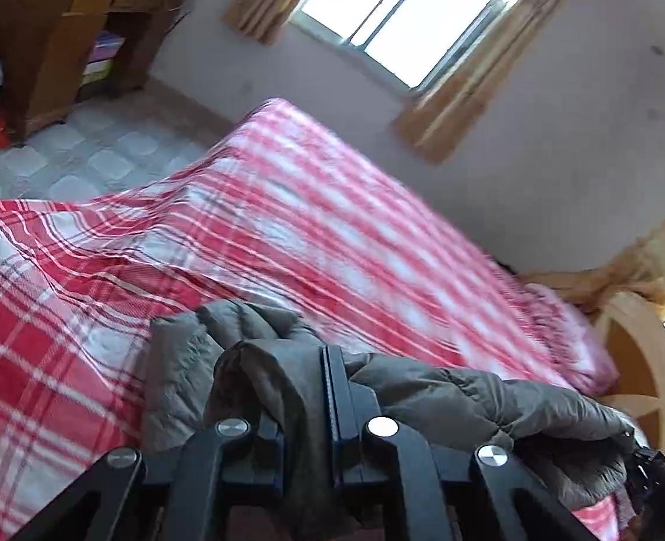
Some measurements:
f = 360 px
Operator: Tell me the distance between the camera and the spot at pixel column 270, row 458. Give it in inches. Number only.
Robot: 3.0
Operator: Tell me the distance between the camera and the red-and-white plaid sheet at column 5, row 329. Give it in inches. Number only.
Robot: 7.2
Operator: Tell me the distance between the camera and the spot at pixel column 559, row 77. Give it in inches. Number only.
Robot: 73.1
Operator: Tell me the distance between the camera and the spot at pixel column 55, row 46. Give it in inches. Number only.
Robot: 32.3
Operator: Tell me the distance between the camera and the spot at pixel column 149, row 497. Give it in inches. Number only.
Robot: 2.4
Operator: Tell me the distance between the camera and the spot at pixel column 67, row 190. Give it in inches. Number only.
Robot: 40.9
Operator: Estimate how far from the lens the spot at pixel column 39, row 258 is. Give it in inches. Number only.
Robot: 10.3
